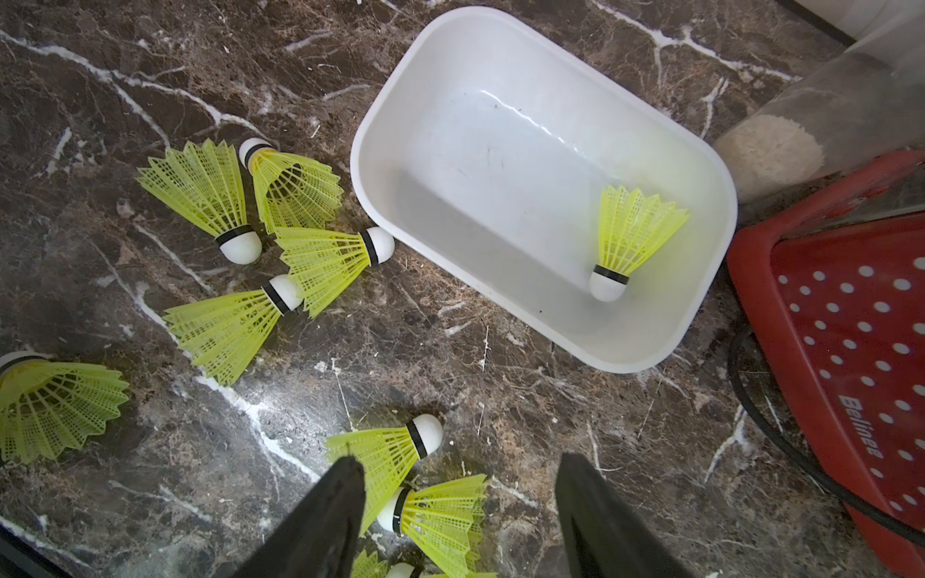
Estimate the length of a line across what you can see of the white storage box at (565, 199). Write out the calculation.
Actual size ≈ 24.6 cm
Edges: (387, 82), (705, 292)
Size in pixels = √((705 - 387)² + (292 - 82)²) = 381 px
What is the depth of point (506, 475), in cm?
26.1
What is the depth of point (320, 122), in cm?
27.7
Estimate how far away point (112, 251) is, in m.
0.262
